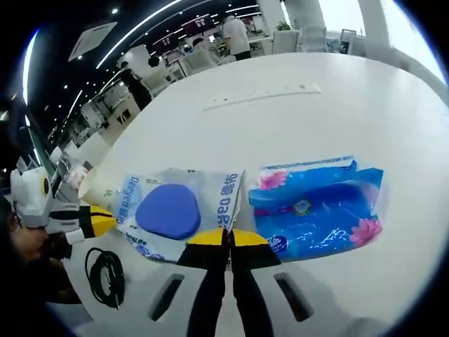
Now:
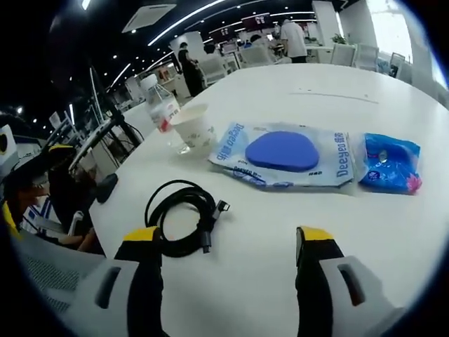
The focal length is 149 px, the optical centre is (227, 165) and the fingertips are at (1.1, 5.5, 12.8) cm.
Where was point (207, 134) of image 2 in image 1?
[105, 199]
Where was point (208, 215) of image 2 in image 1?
[113, 282]
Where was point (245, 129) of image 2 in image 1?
[140, 182]
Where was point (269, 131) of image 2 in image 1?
[159, 184]
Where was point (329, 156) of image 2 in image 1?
[209, 220]
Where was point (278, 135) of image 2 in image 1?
[164, 190]
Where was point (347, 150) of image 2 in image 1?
[229, 211]
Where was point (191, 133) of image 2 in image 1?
[92, 201]
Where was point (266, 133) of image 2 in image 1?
[156, 186]
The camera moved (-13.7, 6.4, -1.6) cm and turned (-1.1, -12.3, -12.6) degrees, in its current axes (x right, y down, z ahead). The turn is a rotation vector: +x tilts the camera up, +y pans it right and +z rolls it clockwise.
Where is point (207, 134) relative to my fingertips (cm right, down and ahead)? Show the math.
In image 1: (105, 199)
Lens distortion: too large to triangulate
Depth ≈ 24.5 cm
Right of the camera ≈ -3.3 cm
Down from the camera ≈ -5.3 cm
Offset = (right, down, depth) - fingertips = (-3.3, -5.3, 24.5) - (1.1, 5.5, 12.8) = (-4.4, -10.8, 11.7) cm
Is that point where the fingertips would close? no
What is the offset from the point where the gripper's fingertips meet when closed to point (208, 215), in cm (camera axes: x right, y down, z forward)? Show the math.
In image 1: (113, 282)
Lens distortion: too large to triangulate
Depth ≈ 16.4 cm
Right of the camera ≈ -2.2 cm
Down from the camera ≈ 5.8 cm
Offset = (right, down, depth) - fingertips = (-2.2, 5.8, 16.4) - (1.1, 5.5, 12.8) = (-3.3, 0.3, 3.6) cm
Is that point where the fingertips would close? no
